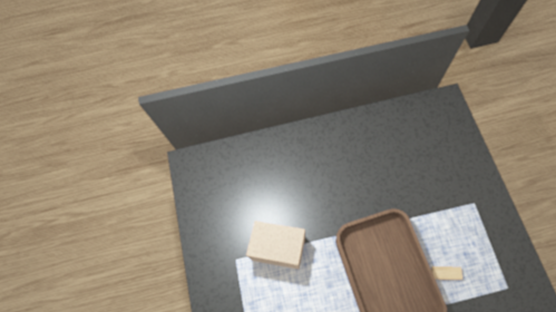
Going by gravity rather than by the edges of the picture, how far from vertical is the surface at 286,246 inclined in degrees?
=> 90
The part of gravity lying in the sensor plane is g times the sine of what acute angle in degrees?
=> 23
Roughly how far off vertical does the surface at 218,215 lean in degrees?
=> 90
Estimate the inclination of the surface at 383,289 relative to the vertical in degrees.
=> 90
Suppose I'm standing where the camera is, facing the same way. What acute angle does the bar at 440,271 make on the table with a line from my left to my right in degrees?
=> 2
